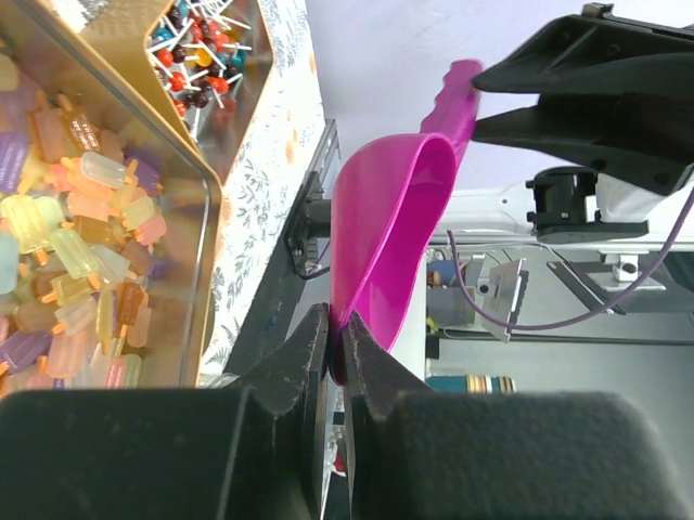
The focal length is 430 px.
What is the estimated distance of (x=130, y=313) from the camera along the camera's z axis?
271 millimetres

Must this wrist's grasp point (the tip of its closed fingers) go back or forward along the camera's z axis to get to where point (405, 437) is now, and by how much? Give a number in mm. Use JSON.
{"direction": "back", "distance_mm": 109}

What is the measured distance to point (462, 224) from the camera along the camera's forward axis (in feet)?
1.959

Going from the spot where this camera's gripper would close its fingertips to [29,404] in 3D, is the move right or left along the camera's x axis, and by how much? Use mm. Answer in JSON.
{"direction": "left", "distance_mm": 22}

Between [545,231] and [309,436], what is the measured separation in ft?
1.785

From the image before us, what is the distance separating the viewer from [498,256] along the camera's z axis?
3.676ft

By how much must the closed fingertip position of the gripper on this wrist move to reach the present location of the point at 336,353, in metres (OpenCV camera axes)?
(0.001, 0.008, -0.027)

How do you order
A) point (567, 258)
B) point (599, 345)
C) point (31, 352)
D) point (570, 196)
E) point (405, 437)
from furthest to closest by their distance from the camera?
point (599, 345) > point (567, 258) > point (570, 196) > point (31, 352) > point (405, 437)

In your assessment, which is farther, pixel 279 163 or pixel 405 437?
pixel 279 163

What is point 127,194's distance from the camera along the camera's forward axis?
10.51 inches

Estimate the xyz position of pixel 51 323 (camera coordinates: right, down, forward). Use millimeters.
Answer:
(-144, 30, 212)

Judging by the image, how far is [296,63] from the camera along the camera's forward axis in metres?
0.648

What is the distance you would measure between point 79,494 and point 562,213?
603 millimetres

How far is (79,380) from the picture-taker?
226 millimetres

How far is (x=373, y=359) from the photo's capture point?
94 mm

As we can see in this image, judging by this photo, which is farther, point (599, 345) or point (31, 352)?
point (599, 345)

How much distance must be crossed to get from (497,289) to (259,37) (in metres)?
0.886

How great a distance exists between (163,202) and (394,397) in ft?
0.910

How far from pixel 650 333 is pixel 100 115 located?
141.50 inches

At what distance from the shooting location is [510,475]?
0.029 meters

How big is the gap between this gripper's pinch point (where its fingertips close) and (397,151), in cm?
6.6

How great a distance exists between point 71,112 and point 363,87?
0.673 meters

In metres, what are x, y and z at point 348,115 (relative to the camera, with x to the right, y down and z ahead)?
(0.021, -0.301, 0.859)

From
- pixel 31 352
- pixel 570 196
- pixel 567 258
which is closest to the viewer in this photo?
pixel 31 352

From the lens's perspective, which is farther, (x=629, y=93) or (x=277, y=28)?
(x=277, y=28)

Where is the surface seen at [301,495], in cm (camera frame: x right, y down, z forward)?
(-0.6, 4.0, 7.3)

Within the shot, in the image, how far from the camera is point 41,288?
20.9cm
